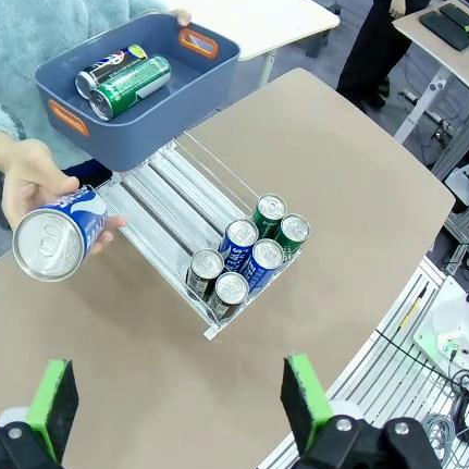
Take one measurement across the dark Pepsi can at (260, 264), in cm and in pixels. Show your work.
Physical span ≈ 4.5 cm
Edges: (250, 257), (273, 274)
Span in the image = √((273 - 250)² + (274 - 257)²) = 29 px
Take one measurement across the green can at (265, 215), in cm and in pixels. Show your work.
Physical span ≈ 4.5 cm
Edges: (256, 210), (280, 223)
Span in the image = √((280 - 256)² + (223 - 210)²) = 27 px
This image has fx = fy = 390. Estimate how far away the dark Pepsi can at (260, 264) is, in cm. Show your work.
Depth = focal length · physical span / span in the image = 390 · 4.5 / 29 = 60.5 cm
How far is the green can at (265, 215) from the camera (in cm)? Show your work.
Depth = focal length · physical span / span in the image = 390 · 4.5 / 27 = 65.0 cm
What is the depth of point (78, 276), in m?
0.705
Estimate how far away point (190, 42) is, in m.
0.631
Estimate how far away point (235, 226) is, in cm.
61.6
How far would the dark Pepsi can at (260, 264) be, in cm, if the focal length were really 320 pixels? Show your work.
Depth = focal length · physical span / span in the image = 320 · 4.5 / 29 = 49.7 cm
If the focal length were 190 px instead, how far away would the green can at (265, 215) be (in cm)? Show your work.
Depth = focal length · physical span / span in the image = 190 · 4.5 / 27 = 31.7 cm
